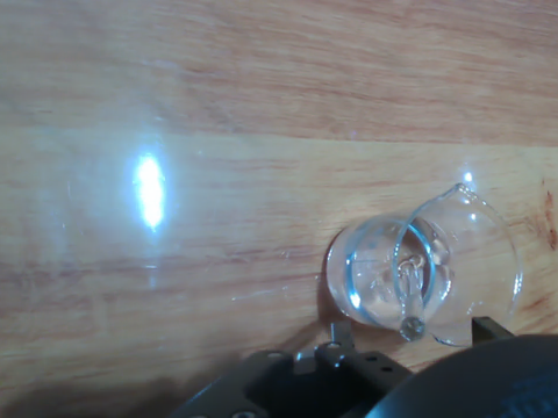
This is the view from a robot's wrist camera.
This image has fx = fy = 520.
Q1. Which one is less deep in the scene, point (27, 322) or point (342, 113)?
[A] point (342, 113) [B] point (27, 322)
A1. [B] point (27, 322)

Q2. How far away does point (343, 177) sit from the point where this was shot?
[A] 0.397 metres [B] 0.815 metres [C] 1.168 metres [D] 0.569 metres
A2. [A] 0.397 metres

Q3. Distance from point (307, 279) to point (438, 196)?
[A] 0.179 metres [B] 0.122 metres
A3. [B] 0.122 metres

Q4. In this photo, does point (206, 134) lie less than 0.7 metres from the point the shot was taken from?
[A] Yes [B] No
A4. [A] Yes

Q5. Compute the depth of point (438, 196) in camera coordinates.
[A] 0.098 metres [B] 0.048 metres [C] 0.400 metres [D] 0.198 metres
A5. [C] 0.400 metres

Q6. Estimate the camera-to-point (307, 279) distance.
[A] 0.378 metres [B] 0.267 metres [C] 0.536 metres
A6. [A] 0.378 metres

